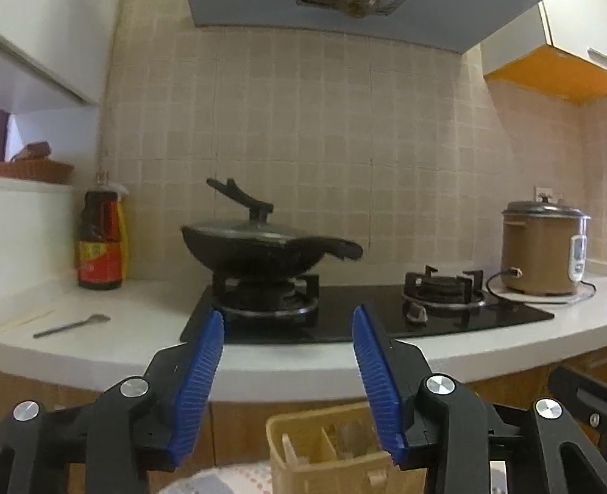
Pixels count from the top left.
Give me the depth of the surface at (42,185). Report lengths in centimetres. 65 centimetres
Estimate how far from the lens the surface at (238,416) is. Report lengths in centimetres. 49 centimetres
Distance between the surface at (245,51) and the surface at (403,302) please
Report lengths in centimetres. 81 centimetres
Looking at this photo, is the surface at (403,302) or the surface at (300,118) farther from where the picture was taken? the surface at (300,118)
